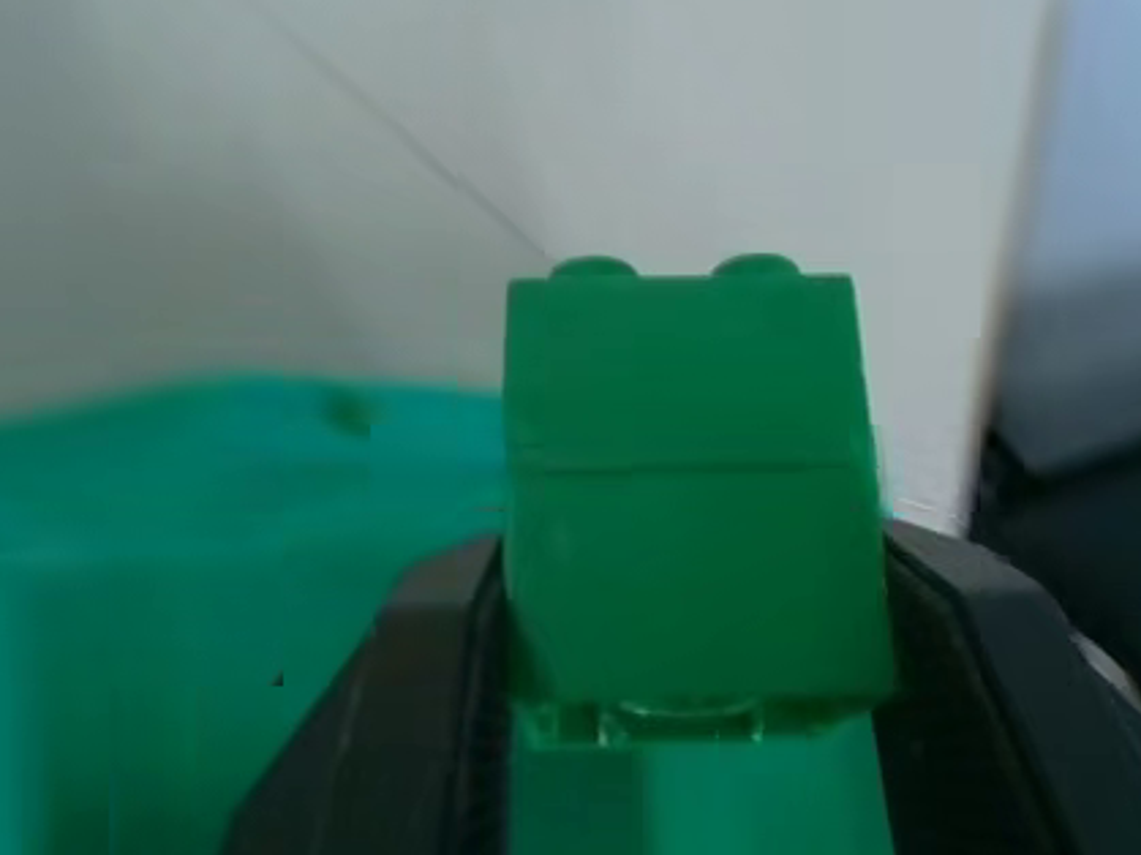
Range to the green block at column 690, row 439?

0.089 meters

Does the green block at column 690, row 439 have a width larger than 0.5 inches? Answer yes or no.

yes

